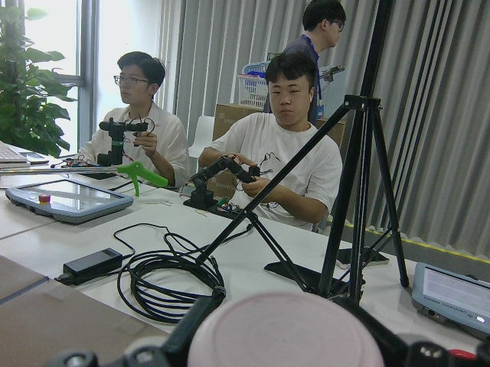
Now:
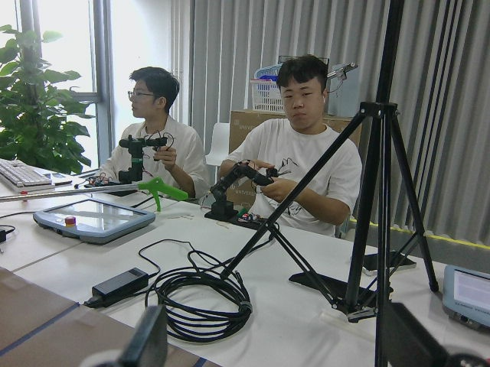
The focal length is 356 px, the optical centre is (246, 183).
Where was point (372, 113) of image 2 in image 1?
[355, 106]
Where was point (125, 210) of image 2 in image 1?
[103, 192]
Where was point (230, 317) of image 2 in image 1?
[204, 300]
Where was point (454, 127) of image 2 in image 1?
[433, 135]
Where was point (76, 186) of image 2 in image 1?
[52, 166]
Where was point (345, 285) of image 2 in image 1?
[319, 275]
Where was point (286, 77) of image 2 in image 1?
[275, 73]
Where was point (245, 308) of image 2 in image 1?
[219, 292]
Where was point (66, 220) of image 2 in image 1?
[41, 198]
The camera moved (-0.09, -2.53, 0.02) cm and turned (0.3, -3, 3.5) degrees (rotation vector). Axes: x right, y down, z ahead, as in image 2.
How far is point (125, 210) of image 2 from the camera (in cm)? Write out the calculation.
Same point in image 1: (103, 192)
Lens distortion: small
Corrected for the turn = (103, 192) rotated by (-0.3, 3, -3.5) degrees = (125, 202)
Disparity in y = 202 - 210 = -8 px, too small to triangulate
Depth by eye ~ 110.9 cm
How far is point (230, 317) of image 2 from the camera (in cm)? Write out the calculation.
Same point in image 1: (204, 300)
Lens distortion: small
Corrected for the turn = (204, 300) rotated by (-0.3, 3, -3.5) degrees = (230, 303)
Disparity in y = 303 - 317 = -14 px
Pixels from centre = 303 - 183 = 120 px
Depth = (focal length * move down - pixels from centre * move ahead) / disparity = (356 * (-2.53) - 120 * 0.02) / (-14) = (-900.68 - 2.4) / (-14) = -903.08 / (-14) = 64.5 cm
